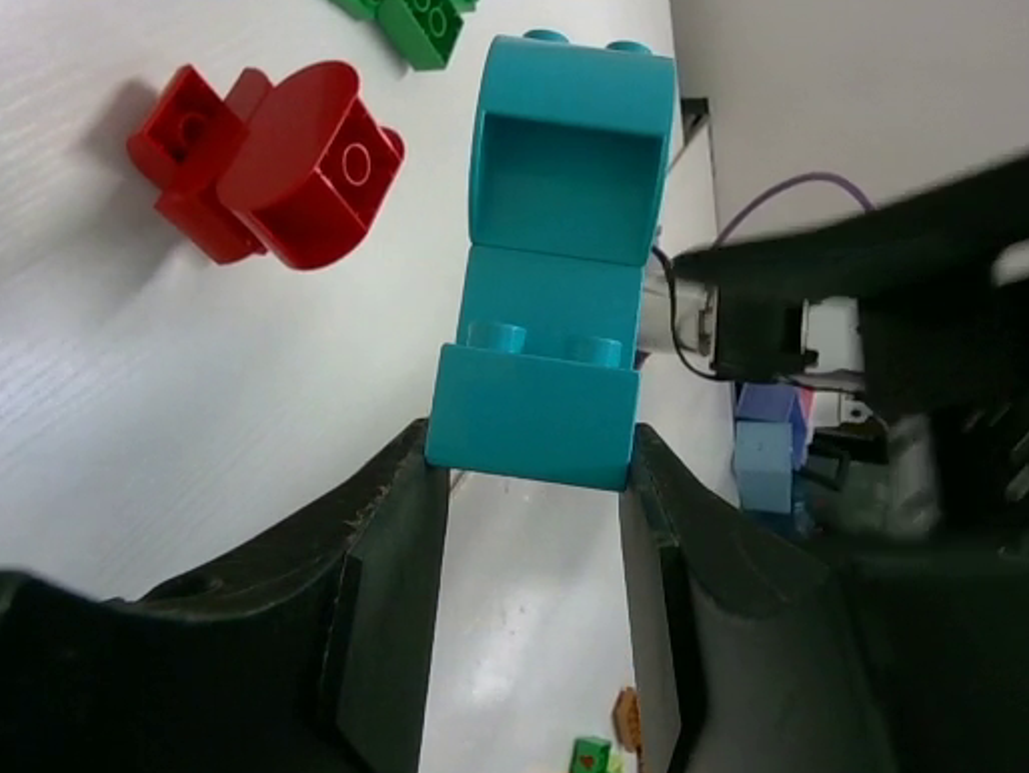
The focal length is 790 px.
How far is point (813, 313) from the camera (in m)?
0.569
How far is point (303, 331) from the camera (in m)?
0.341
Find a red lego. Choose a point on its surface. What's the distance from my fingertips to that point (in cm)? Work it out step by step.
Where the fingertips would meet: pixel (532, 437), depth ≈ 14.9 cm
Red lego: pixel (283, 169), depth ≈ 23.6 cm
Forward = object depth − fingertip depth = 23.6 − 14.9 = 8.7 cm
Right of the fingertips ≈ -7.9 cm
Down from the fingertips ≈ -7.0 cm
Straight-line distance = √(forward² + right² + down²) = √(8.7² + (-7.9)² + (-7.0)²) = 13.7 cm
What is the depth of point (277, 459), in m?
0.334
